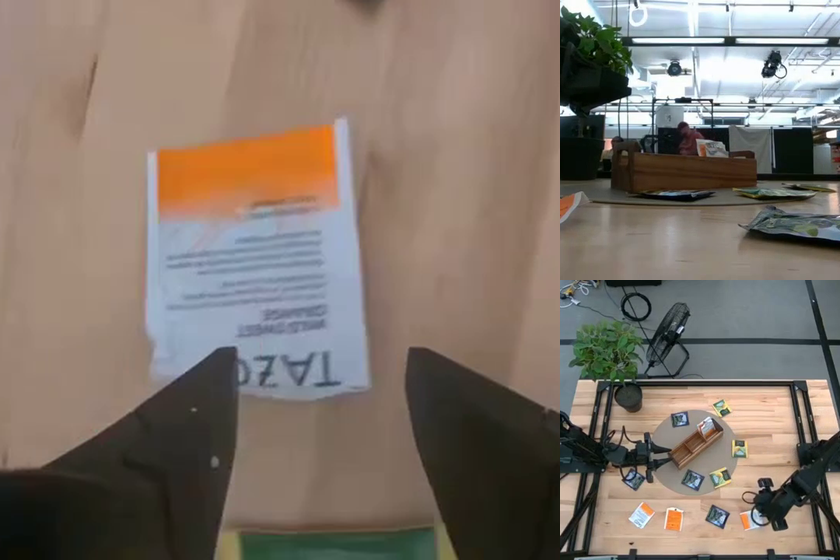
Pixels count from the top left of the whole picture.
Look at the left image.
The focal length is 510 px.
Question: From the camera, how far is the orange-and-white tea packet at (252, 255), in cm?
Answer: 14.8 cm.

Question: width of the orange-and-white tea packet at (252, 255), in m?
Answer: 0.064 m.

